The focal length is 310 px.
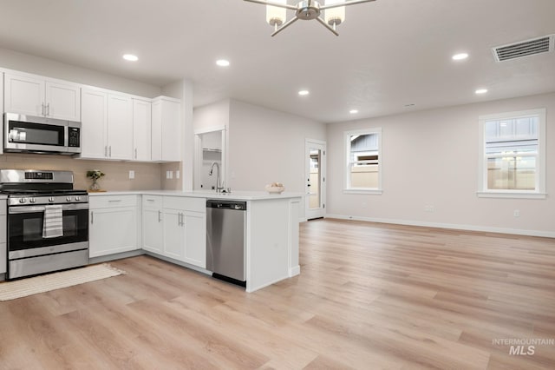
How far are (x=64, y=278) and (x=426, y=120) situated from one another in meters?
7.19

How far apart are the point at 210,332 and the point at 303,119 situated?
643 centimetres

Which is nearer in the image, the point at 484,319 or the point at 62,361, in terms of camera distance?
the point at 62,361

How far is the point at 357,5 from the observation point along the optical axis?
2826 millimetres

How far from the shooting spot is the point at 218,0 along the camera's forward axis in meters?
2.79

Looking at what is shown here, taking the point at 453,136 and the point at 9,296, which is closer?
the point at 9,296

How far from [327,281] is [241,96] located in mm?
4007

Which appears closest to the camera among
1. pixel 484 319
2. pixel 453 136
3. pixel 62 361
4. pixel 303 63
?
pixel 62 361

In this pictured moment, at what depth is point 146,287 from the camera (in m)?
3.00

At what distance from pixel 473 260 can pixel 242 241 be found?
314cm

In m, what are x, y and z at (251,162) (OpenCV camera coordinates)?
(-0.54, -0.45, 6.47)

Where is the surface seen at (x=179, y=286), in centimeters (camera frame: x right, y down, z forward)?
(-95, 98, 305)

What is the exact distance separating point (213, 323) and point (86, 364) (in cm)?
79

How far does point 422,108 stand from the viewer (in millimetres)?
6926

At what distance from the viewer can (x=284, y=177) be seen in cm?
730

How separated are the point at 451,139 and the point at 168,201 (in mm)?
5986

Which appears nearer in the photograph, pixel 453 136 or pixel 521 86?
pixel 521 86

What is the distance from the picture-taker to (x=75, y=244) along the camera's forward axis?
360cm

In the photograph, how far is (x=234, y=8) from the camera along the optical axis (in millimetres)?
2908

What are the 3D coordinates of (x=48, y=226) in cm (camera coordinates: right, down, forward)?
(-245, 44, 337)

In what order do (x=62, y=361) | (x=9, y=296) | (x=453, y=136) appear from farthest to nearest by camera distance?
(x=453, y=136), (x=9, y=296), (x=62, y=361)

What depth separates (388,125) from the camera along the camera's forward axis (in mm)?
7680

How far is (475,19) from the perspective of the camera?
121 inches
